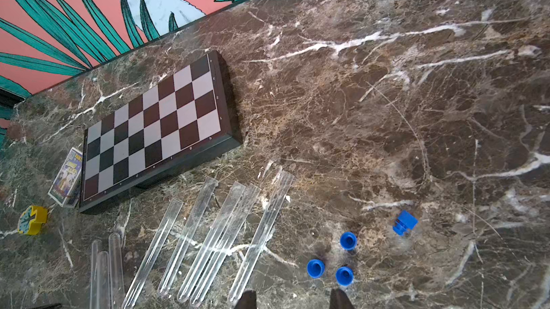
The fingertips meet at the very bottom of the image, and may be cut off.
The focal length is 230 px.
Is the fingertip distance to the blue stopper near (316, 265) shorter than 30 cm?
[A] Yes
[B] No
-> A
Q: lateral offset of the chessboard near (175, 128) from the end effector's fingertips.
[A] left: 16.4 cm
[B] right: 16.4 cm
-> A
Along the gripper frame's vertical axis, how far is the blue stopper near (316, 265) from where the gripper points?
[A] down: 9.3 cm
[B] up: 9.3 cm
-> A
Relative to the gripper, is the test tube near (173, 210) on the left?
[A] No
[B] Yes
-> B
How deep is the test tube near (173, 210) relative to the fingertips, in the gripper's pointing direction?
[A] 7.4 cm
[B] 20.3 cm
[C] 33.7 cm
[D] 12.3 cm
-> B
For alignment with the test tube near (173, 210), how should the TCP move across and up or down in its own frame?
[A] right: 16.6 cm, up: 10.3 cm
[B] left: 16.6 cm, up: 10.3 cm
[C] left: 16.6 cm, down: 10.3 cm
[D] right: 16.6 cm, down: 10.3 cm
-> C
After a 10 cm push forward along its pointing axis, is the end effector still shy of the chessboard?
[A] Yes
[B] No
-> A
